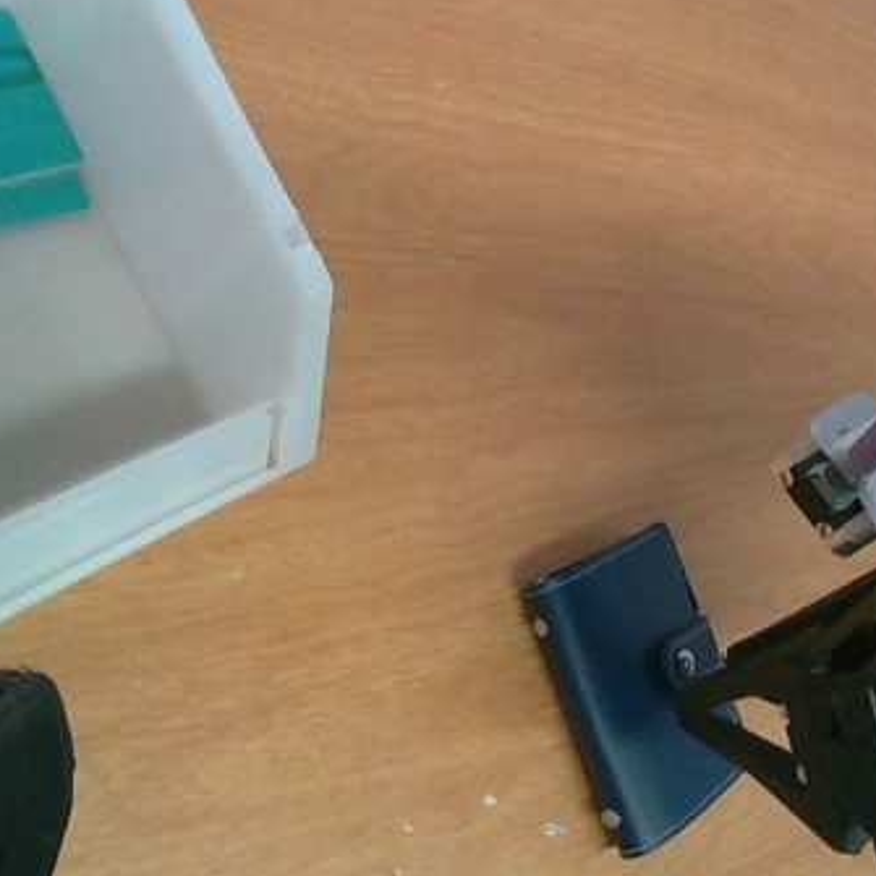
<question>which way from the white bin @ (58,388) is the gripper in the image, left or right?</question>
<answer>right</answer>
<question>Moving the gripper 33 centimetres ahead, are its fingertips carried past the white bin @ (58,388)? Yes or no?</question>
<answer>yes</answer>
